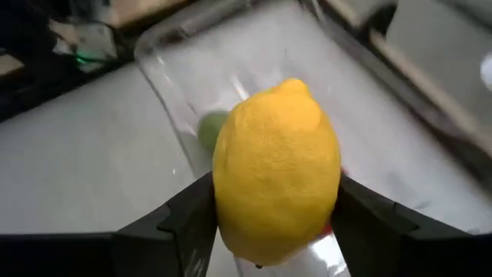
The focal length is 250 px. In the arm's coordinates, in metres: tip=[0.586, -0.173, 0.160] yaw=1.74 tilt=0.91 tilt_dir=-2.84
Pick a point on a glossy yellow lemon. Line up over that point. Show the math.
Glossy yellow lemon: at (277, 178)
Going straight down, the gripper lands at: (272, 181)
Error right in the picture ≈ 0.003 m
Error up in the picture ≈ -0.010 m
Picture right, in the arm's axes = (cos(yaw), sin(yaw)) = (cos(1.74), sin(1.74)) = (-0.168, 0.986)
Picture up, in the arm's axes = (-sin(yaw), cos(yaw)) = (-0.986, -0.168)
Move = error right · picture right + error up · picture up = 0.003 · (-0.168, 0.986) + (-0.010) · (-0.986, -0.168) = (0.009, 0.005) m
Goal = tip + move = (0.586, -0.173) + (0.009, 0.005) = (0.595, -0.168) m
Distance to move = √(0.009² + 0.005²) = 0.010 m
Lined up before moving (within 0.02 m)? 0.010 < 0.02, so yes
